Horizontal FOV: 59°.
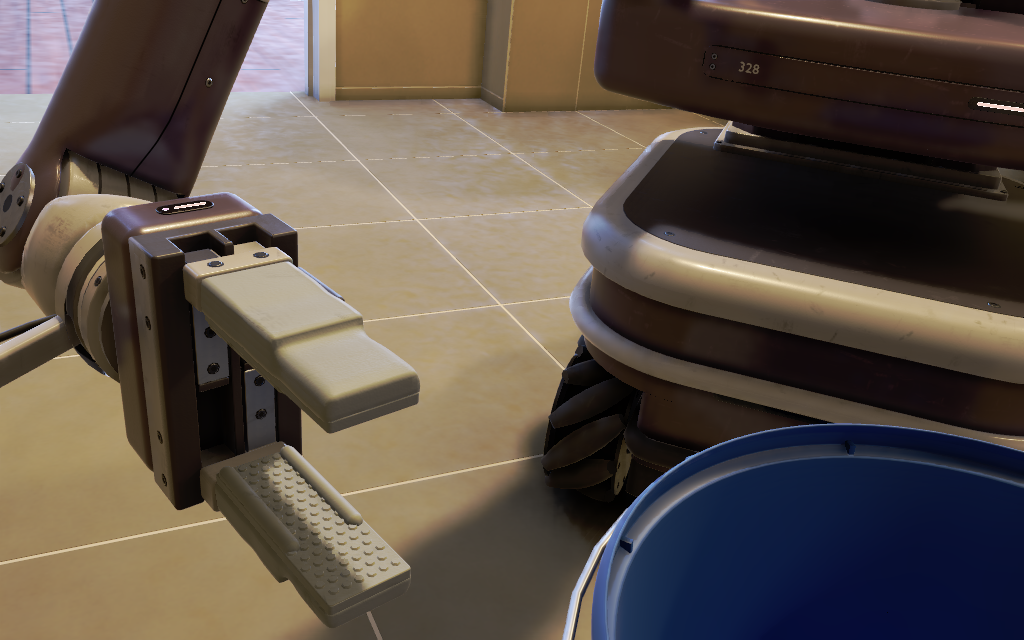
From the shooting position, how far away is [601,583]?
299 millimetres

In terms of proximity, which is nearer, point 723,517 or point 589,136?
point 723,517

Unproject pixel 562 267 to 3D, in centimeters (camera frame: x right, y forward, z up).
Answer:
(6.8, 122.6, 7.1)

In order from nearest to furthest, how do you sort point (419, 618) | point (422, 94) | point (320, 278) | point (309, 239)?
1. point (419, 618)
2. point (320, 278)
3. point (309, 239)
4. point (422, 94)

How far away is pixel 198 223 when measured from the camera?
0.30m

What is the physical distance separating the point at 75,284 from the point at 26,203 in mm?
66

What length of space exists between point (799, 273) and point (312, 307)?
0.44 metres

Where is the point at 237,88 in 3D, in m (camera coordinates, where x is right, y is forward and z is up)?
(-0.598, 1.973, 0.504)

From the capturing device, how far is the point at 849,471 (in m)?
0.41

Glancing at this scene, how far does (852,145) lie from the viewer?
0.85 m

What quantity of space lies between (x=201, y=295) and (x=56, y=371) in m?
0.70

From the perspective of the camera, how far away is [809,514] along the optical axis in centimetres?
41.2

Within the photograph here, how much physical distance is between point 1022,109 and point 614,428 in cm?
35.1

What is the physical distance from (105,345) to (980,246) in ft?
2.08

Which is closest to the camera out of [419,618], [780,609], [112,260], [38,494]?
[112,260]

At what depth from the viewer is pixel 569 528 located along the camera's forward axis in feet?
2.41

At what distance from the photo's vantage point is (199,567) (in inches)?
25.84

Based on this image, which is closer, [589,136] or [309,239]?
[309,239]

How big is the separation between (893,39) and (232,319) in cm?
49.8

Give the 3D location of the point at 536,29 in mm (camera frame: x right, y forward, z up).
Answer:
(52, 1940, 622)

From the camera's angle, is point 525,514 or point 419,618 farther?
point 525,514

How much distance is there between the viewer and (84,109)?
37.1cm

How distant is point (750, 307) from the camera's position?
60.9 cm
